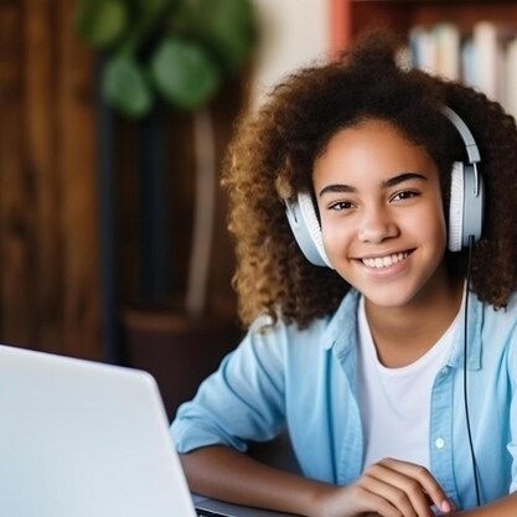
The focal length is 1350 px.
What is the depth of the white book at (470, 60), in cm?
293.8
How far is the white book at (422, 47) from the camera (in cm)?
298.0
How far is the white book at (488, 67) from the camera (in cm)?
290.4
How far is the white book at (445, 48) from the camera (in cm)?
293.9
